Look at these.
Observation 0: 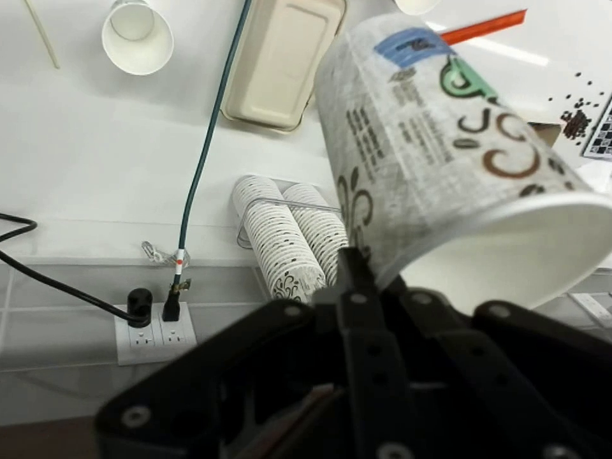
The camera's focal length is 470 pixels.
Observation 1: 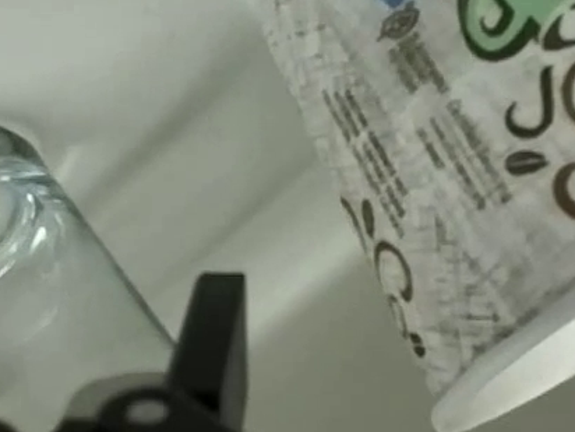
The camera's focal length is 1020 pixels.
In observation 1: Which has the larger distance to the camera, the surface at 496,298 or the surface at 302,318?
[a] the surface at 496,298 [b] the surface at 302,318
[b] the surface at 302,318
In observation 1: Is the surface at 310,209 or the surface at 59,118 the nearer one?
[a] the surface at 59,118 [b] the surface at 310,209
[a] the surface at 59,118
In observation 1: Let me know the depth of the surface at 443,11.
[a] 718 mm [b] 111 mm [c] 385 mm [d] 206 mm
[d] 206 mm
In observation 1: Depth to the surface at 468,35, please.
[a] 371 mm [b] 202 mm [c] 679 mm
[b] 202 mm
